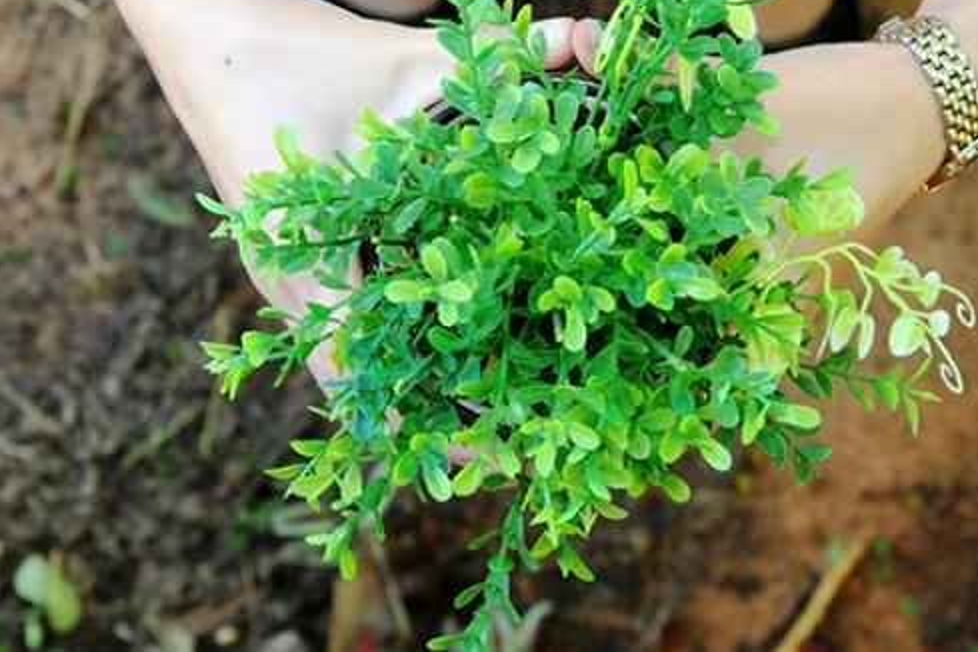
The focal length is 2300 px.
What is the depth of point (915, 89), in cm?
76.7
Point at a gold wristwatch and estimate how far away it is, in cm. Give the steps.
Position in the image: (945, 91)
Edges: (919, 17), (971, 165)
Size in pixels = √((971 - 919)² + (165 - 17)²) = 157 px
True size ≈ 5.3 cm
Distance = focal length × true size / size in pixels = 2300 × 5.3 / 157 = 77.6 cm
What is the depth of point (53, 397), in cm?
103.3
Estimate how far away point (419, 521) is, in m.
1.019
